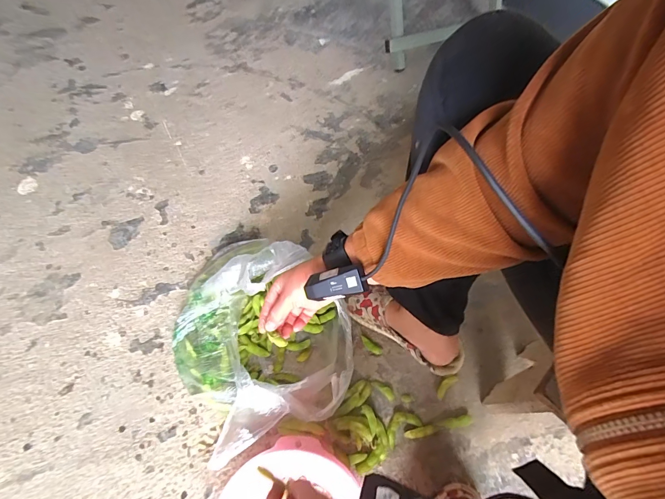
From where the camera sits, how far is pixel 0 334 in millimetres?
614

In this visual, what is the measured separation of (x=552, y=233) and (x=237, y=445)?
1.444 feet

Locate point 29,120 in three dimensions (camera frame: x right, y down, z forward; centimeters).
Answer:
(-74.1, -31.5, 87.1)

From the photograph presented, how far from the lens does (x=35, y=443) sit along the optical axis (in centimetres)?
53.4

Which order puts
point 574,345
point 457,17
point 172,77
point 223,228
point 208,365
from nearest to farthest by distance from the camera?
point 574,345 → point 208,365 → point 223,228 → point 172,77 → point 457,17

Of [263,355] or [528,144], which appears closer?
[528,144]

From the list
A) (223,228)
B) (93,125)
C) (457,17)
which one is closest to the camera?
(223,228)

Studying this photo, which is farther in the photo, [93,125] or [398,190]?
[93,125]

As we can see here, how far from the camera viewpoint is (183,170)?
0.801m

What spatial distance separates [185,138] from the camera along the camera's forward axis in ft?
2.787

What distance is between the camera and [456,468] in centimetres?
53.7

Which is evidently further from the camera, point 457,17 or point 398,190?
point 457,17

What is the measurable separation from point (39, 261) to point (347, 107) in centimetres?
75.3

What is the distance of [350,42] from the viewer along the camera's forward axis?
1089 mm

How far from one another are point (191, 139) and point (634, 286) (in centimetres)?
87.5

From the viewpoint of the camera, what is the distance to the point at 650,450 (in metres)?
0.156

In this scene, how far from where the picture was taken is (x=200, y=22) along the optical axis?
3.775 ft

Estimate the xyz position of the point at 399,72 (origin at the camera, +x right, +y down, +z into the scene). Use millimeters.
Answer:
(188, -500, 1007)

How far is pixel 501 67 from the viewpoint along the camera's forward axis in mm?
339

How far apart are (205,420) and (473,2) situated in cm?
150.3

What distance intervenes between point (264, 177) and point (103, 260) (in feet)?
1.178

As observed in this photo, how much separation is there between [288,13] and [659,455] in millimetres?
1363

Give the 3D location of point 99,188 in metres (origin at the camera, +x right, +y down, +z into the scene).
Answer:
(-0.506, -0.133, 0.775)
